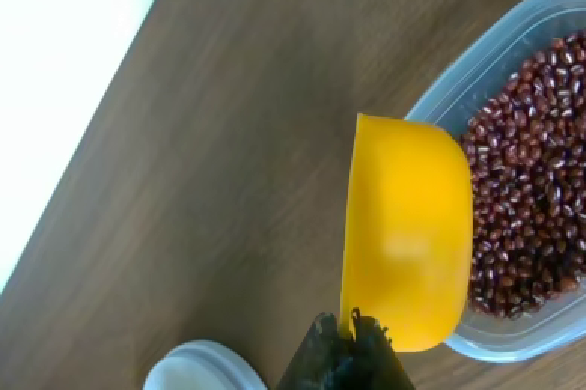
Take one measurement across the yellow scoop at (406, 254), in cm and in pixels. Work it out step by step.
Physical size ≈ 5.7 cm
Edge pixels: (399, 349), (417, 124)
Size in the image = √((417 - 399)² + (349 - 124)²) = 226 px
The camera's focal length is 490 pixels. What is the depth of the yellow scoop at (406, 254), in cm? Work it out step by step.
Distance = focal length · physical size / size in the image = 490 · 5.7 / 226 = 12.4 cm
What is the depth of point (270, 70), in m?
0.377
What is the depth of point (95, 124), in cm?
51.9
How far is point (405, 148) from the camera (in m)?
0.124
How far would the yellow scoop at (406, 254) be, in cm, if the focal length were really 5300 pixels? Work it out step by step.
Distance = focal length · physical size / size in the image = 5300 · 5.7 / 226 = 133.7 cm
